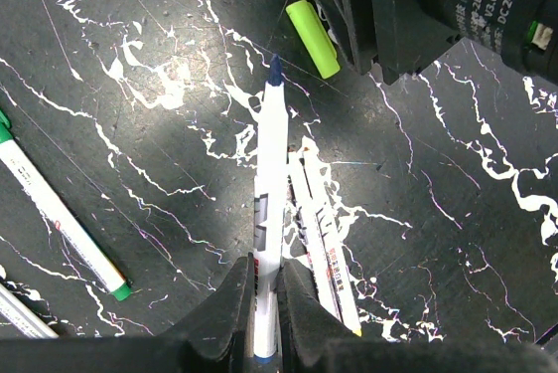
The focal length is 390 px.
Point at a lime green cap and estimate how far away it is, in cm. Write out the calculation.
Location: (301, 12)
Endpoints: (296, 2), (334, 73)
Apparent span = sqrt((334 - 296)**2 + (73 - 2)**2) = 81 px
True span ~ 4.1 cm
Depth = focal length * true span / apparent span = 390 * 4.1 / 81 = 19.7 cm
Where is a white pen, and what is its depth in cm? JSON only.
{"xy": [270, 181], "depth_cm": 12.2}
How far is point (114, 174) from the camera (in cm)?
21.0
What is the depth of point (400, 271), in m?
0.264
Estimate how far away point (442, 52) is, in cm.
15.2
